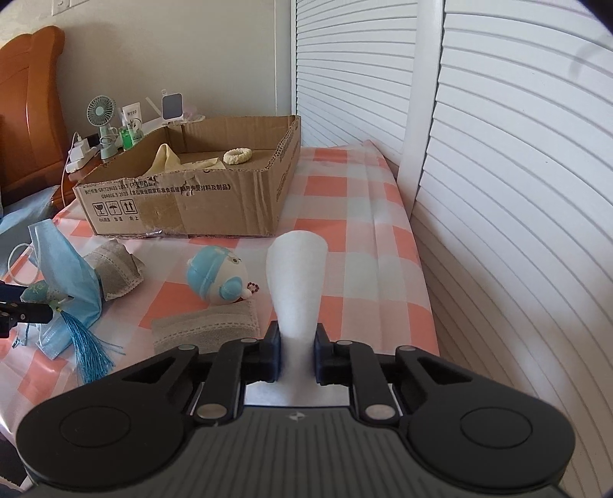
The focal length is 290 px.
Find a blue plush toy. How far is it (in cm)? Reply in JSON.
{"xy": [215, 274], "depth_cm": 20.6}
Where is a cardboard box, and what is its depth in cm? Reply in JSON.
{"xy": [239, 199], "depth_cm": 26.1}
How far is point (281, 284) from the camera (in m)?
0.135
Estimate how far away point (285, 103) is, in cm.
97.9
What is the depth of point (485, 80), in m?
0.198
